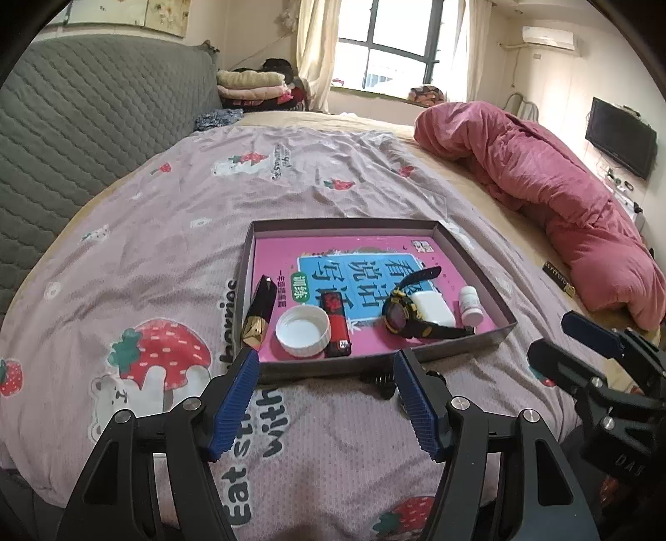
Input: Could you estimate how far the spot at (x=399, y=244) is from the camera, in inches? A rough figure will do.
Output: 15 inches
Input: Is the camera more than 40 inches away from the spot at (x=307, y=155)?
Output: no
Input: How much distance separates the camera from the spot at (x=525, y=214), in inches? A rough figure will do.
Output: 25 inches
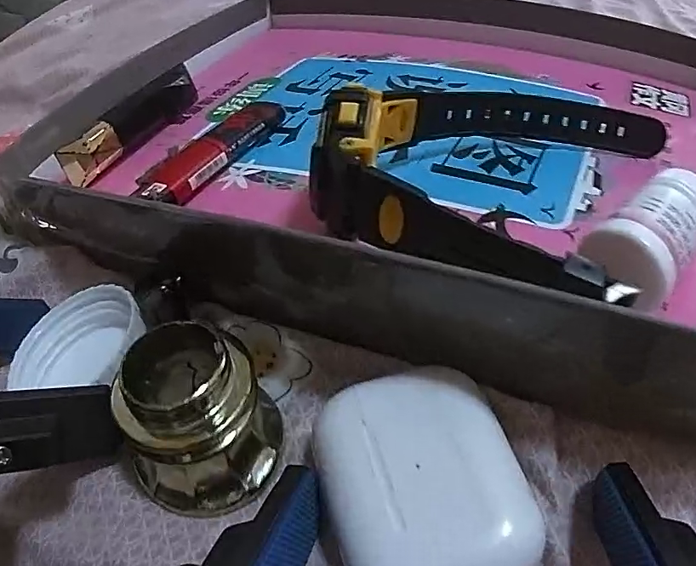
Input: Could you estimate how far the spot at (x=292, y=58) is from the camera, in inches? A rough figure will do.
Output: 12 inches
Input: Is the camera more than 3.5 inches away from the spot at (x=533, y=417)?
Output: yes
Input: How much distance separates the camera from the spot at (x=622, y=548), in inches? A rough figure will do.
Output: 3 inches
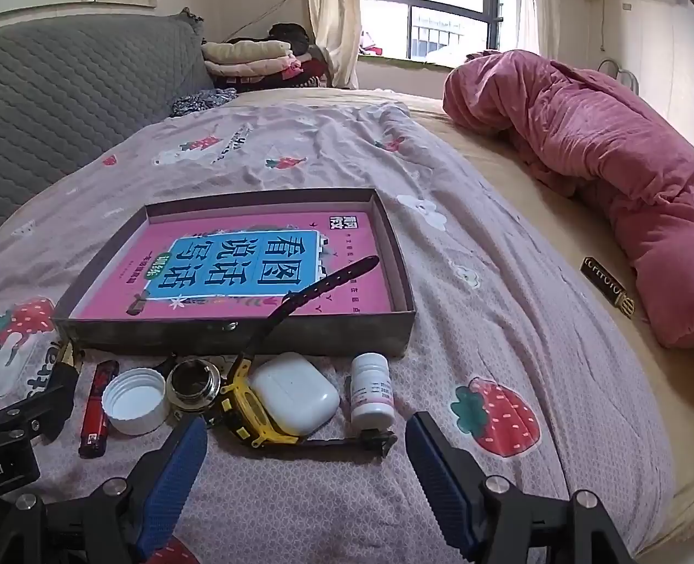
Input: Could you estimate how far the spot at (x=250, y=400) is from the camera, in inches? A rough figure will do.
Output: 7 inches
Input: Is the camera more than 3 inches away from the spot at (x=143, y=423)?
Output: yes
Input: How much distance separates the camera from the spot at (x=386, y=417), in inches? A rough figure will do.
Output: 7 inches
